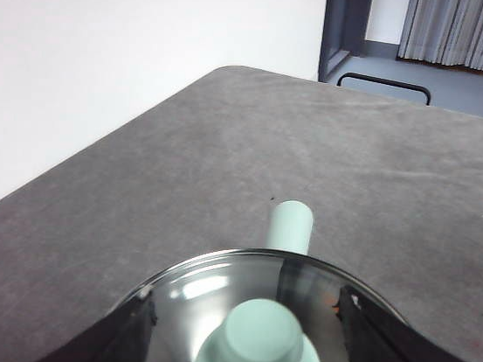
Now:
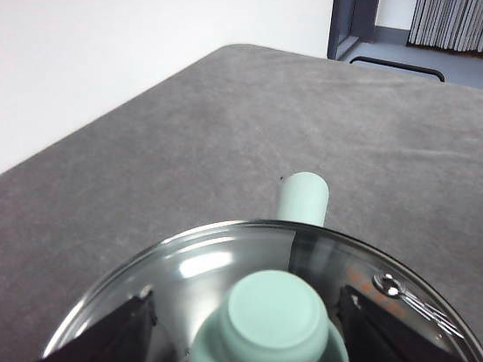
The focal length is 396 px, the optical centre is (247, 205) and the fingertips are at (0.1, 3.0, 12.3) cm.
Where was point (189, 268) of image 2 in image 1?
[191, 290]
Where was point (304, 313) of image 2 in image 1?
[285, 334]
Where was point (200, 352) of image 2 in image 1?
out of view
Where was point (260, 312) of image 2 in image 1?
[252, 334]
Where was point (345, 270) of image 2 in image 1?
[327, 293]
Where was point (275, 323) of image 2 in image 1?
[263, 343]
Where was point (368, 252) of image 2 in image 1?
[344, 278]
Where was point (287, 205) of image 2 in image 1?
[276, 233]
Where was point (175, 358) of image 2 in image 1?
out of view
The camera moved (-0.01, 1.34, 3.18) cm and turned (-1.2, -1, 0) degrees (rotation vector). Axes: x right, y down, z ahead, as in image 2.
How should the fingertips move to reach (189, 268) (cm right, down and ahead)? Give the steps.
Match in image 1: (191, 290)
Lens distortion: small, but the parallax is too slight for a reliable depth
Depth by eye ≈ 18.9 cm
Right of the camera = (x - centre x) * depth / focal length = (189 - 247) * 18.9 / 396 = -2.8 cm
Down from the camera = (y - centre y) * depth / focal length = (268 - 205) * 18.9 / 396 = 3.0 cm
Offset = (right, down, depth) - fingertips = (-2.8, 3.0, 18.9) - (0.1, 3.0, 12.3) = (-2.9, 0.0, 6.6) cm
Between the fingers? no
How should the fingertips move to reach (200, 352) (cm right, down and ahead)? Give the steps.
Match in image 1: out of view, so can't triangulate
Depth by eye ≈ 11.5 cm
Right of the camera = (x - centre x) * depth / focal length = (200 - 247) * 11.5 / 396 = -1.4 cm
Down from the camera = (y - centre y) * depth / focal length = (352 - 205) * 11.5 / 396 = 4.3 cm
Offset = (right, down, depth) - fingertips = (-1.4, 4.3, 11.5) - (0.1, 3.0, 12.3) = (-1.5, 1.3, -0.8) cm
Between the fingers? yes
